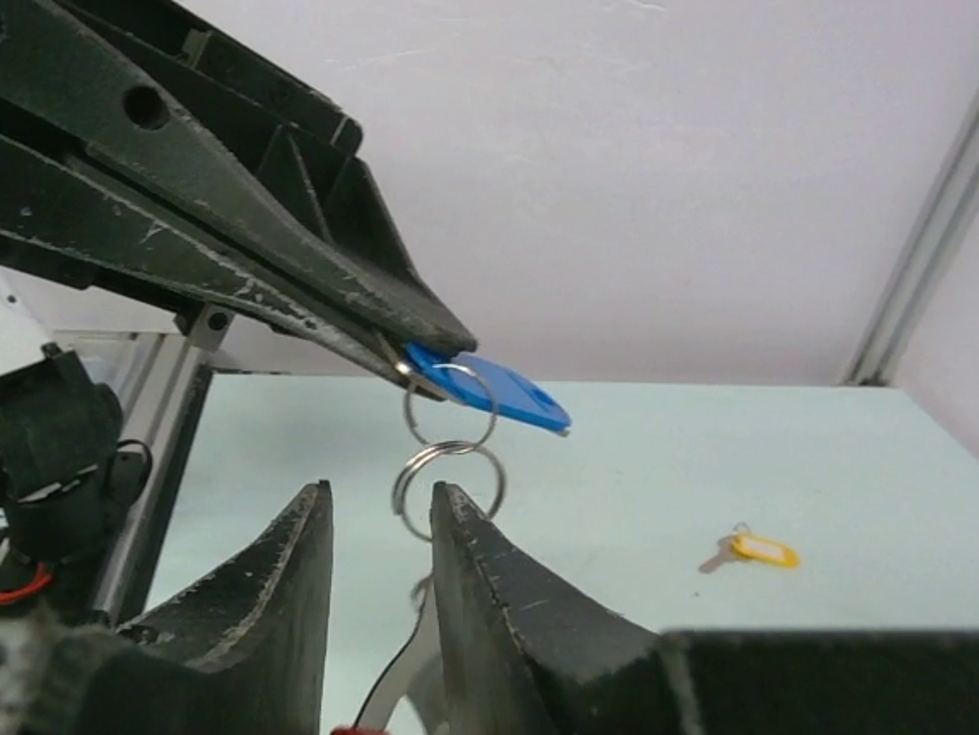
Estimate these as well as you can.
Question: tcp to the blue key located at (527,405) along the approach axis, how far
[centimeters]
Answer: 1.6 cm

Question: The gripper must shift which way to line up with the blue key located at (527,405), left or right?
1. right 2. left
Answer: 1

